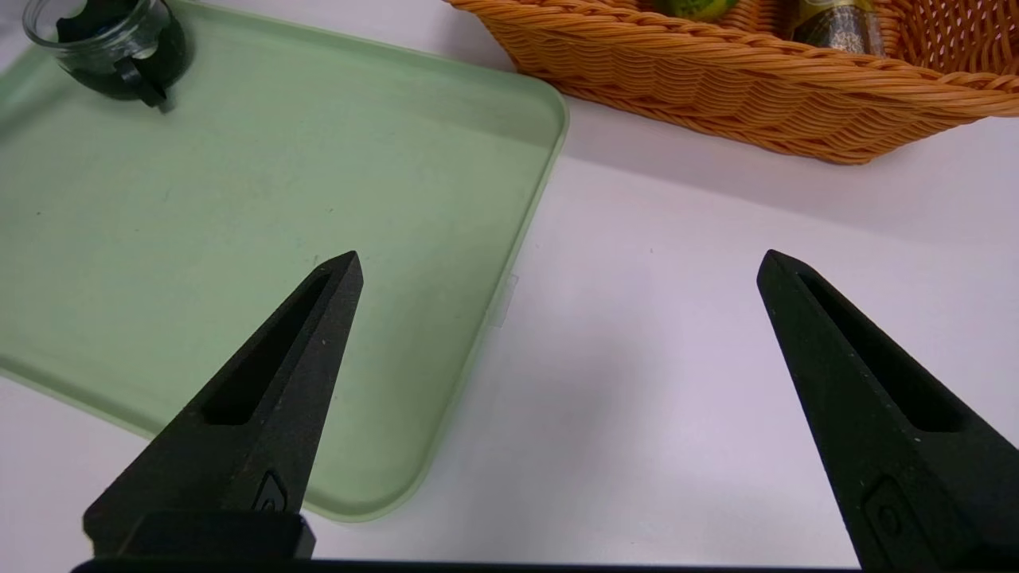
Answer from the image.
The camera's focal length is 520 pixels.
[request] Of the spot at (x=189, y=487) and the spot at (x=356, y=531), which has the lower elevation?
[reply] the spot at (x=356, y=531)
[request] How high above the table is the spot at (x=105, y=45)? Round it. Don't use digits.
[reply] five centimetres
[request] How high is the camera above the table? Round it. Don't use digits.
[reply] twenty-five centimetres
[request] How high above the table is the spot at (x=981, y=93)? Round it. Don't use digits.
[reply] nine centimetres
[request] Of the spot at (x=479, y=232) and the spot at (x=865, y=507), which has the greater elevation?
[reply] the spot at (x=865, y=507)
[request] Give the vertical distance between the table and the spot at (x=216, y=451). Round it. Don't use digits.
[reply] nineteen centimetres
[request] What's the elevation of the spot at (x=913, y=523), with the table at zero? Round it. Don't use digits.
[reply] eighteen centimetres
